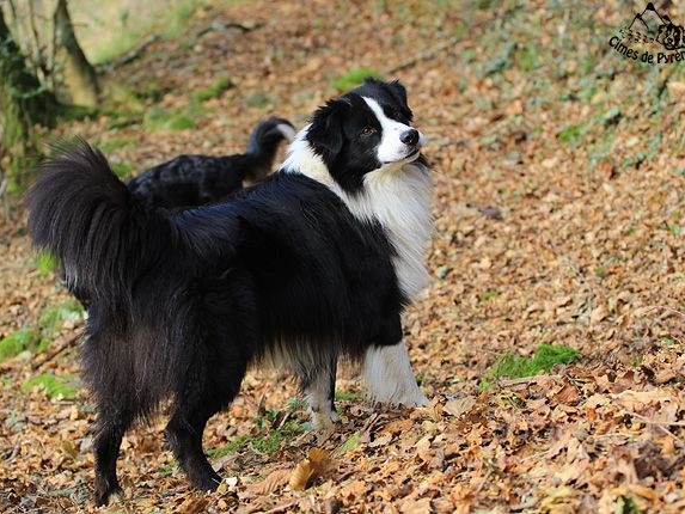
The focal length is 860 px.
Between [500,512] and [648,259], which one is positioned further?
[648,259]

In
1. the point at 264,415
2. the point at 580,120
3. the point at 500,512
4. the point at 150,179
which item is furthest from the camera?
the point at 580,120

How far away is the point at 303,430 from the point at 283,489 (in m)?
1.68

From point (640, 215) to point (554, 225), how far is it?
0.89 m

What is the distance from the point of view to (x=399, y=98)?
19.6ft

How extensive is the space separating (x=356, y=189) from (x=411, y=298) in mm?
837

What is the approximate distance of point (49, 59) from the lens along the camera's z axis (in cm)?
1615

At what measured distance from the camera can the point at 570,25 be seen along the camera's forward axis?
38.6 feet

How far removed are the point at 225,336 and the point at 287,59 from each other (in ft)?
39.4

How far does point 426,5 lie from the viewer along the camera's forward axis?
16.4 meters

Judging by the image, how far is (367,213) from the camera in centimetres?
570

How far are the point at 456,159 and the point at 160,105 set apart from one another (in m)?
6.57

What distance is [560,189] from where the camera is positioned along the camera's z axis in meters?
9.40

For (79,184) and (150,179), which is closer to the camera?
(79,184)

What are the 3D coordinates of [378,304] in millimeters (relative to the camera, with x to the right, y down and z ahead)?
(235, 310, 5677)

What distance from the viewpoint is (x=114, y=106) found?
1537 centimetres

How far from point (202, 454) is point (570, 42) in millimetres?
8757

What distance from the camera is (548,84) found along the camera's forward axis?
11.5 meters

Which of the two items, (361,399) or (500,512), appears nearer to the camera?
(500,512)

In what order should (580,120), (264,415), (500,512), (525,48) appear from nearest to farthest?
(500,512) < (264,415) < (580,120) < (525,48)

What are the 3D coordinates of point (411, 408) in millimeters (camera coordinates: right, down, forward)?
(414, 902, 5163)

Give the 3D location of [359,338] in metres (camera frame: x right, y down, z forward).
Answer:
(0.11, 0.54, 5.70)

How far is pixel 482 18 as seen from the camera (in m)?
14.7
